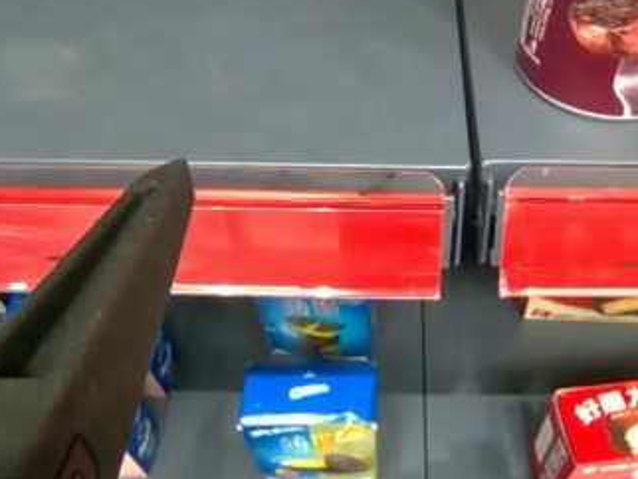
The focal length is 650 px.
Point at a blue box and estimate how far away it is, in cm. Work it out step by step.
Pixel: (308, 404)
Opposite edges: (238, 424), (375, 421)
Span in pixels = √((375 - 238)² + (424 - 421)²) = 137 px
True span ≈ 9.4 cm
Depth = focal length × true span / span in pixels = 650 × 9.4 / 137 = 44.6 cm
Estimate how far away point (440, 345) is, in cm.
61.3
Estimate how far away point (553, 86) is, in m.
0.230
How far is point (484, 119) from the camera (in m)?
0.231
